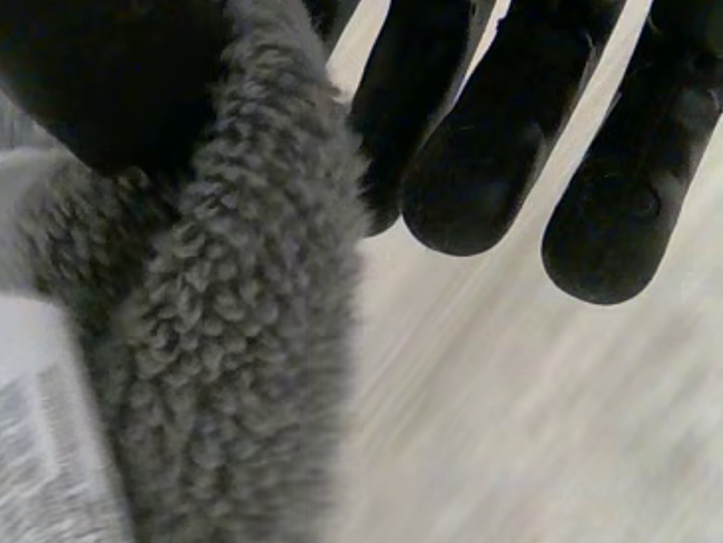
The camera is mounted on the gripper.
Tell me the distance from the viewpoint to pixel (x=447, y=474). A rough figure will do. 59 cm
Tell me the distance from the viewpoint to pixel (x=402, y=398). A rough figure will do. 62 cm
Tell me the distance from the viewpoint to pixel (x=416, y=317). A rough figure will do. 63 cm
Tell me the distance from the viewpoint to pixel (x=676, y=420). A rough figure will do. 54 cm
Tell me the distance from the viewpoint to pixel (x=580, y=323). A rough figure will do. 59 cm
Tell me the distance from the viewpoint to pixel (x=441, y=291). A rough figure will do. 63 cm
